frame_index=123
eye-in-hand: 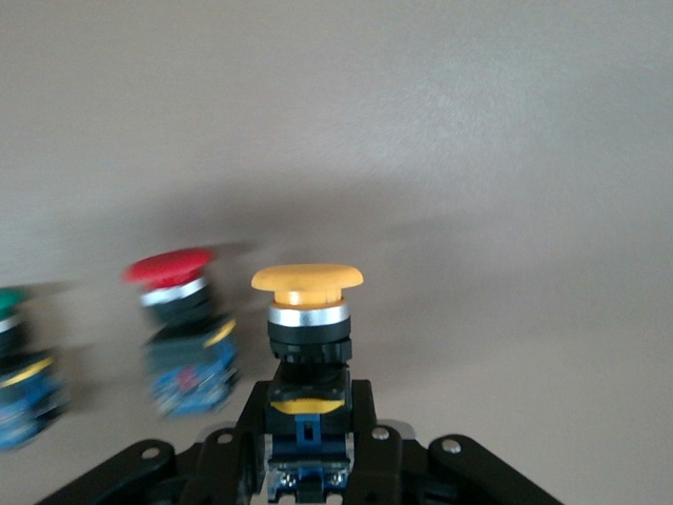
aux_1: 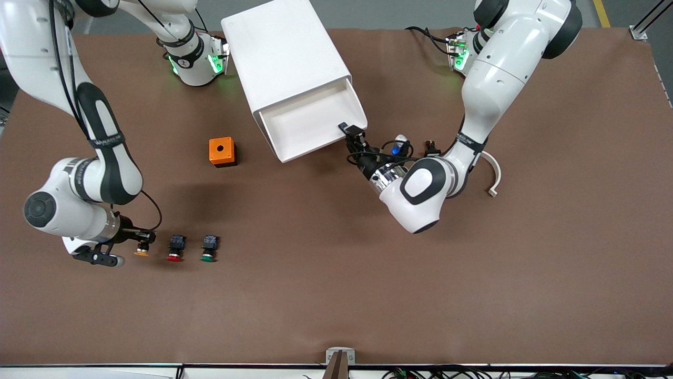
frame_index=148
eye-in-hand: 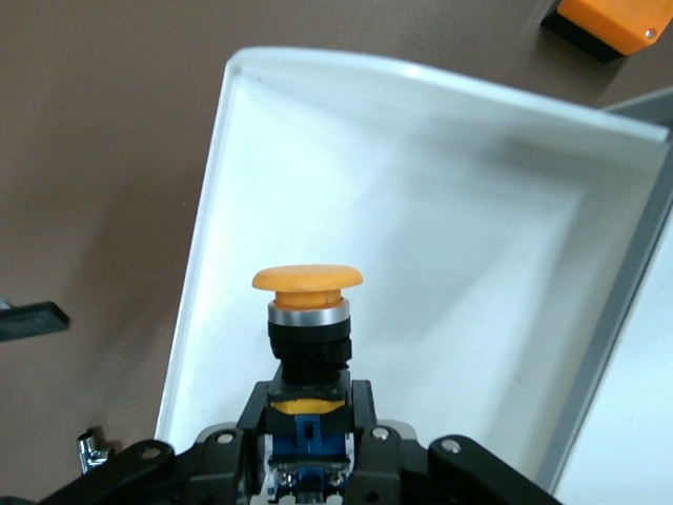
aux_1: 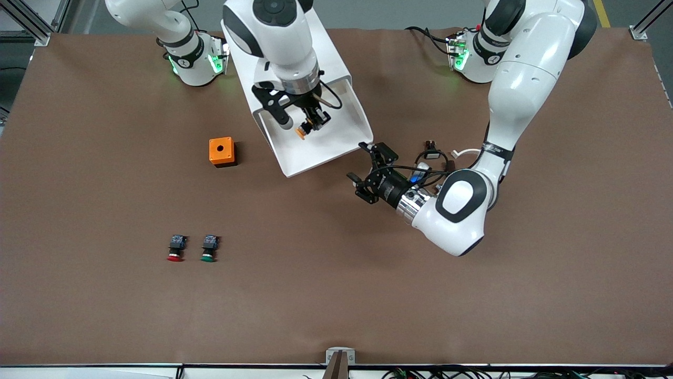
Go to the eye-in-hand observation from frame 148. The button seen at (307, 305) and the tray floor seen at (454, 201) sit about 12.2 centimetres from each other.
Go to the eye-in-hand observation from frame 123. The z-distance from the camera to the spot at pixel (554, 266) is 21.5 centimetres.
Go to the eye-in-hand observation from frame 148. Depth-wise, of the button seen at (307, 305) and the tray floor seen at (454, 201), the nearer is the button.
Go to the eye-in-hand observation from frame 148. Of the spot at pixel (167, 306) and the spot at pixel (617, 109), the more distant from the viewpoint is the spot at pixel (167, 306).
